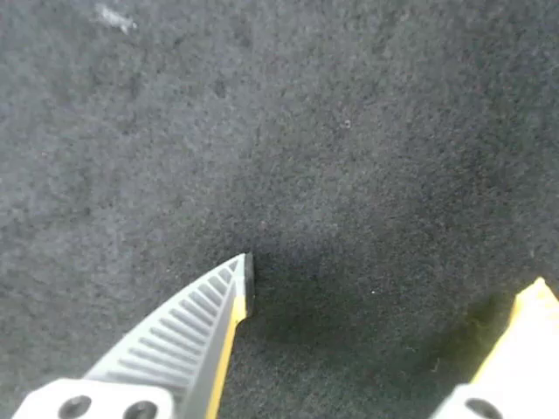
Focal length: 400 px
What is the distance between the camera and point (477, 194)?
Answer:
113 mm
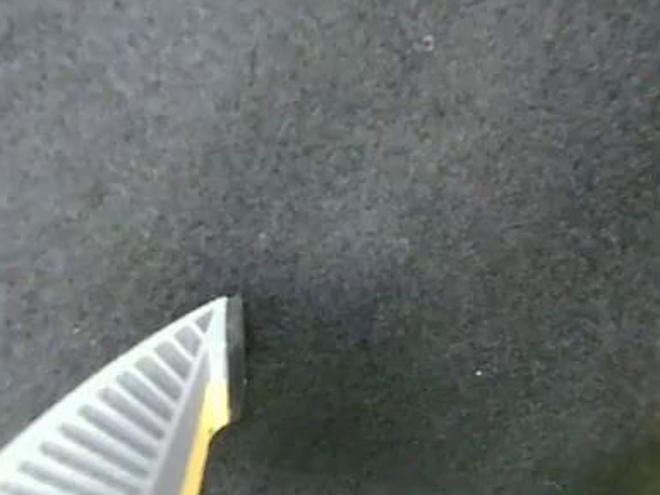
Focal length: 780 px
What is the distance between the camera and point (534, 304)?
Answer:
124 mm
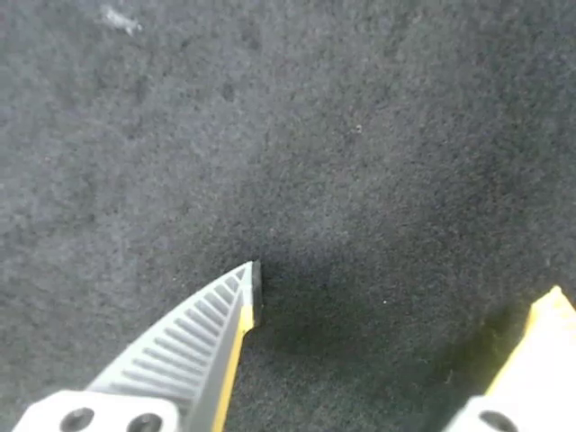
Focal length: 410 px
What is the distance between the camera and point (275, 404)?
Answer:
128 mm
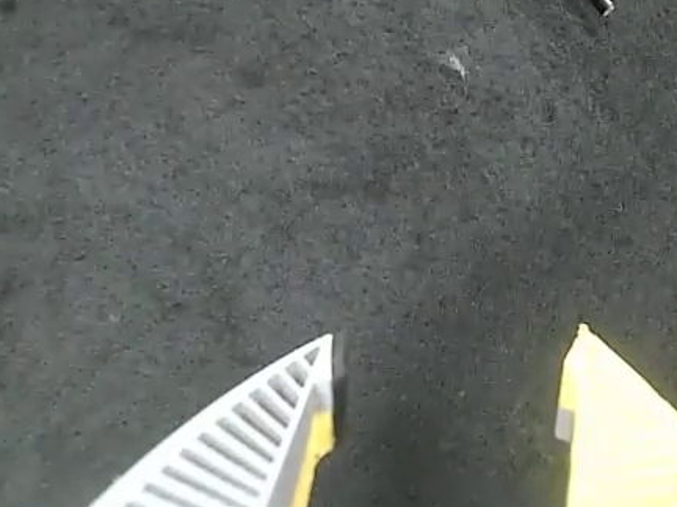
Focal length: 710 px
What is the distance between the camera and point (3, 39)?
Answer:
190 mm
